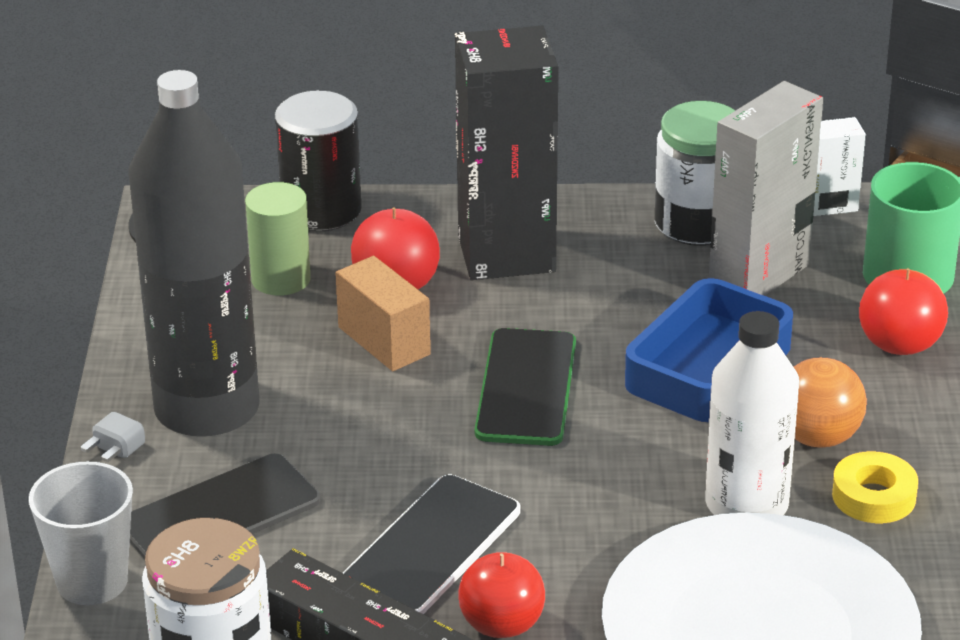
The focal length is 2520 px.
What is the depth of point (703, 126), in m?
2.236
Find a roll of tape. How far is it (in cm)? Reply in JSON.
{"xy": [872, 500], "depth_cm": 196.1}
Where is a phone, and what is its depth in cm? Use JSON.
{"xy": [526, 387], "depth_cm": 209.9}
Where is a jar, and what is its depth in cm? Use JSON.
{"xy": [687, 171], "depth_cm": 223.1}
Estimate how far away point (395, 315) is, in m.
2.101
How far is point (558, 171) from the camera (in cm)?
412.4
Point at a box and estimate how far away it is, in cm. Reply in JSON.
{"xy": [765, 189], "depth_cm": 214.2}
